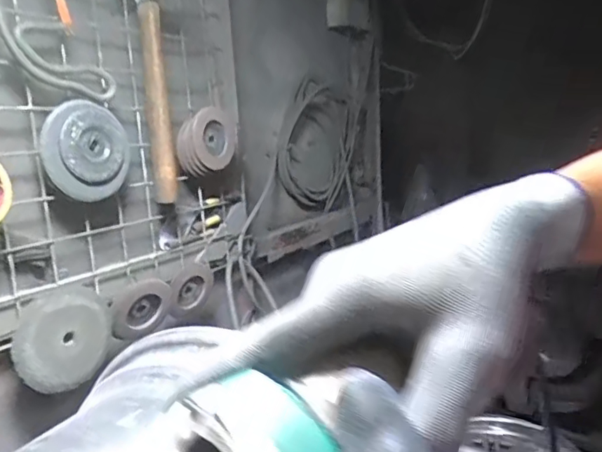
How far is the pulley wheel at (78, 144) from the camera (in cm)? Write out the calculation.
Endpoints: (84, 99), (84, 202)
Real size ≈ 12.7 cm
Size in the image = 202 − 99 = 103 px
Focal length ≈ 540 px
Depth = focal length × real size ÷ size in the image = 540 × 12.7 ÷ 103 = 66.6 cm
